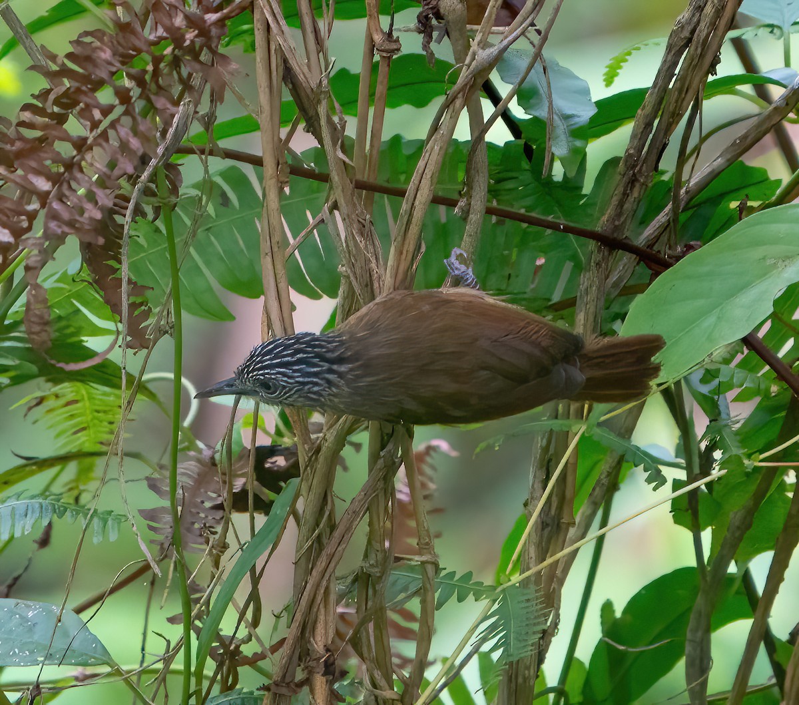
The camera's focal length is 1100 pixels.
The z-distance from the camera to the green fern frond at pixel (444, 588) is 0.39 meters.
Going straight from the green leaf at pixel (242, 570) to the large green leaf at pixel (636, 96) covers 0.25 meters.
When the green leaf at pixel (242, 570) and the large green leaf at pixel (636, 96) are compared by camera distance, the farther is the large green leaf.
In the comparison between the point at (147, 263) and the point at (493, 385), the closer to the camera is the point at (493, 385).
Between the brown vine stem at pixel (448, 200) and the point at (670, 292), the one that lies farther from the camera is the brown vine stem at pixel (448, 200).
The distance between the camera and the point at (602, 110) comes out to 0.45 meters.
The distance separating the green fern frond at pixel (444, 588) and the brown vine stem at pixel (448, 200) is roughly 0.15 meters.
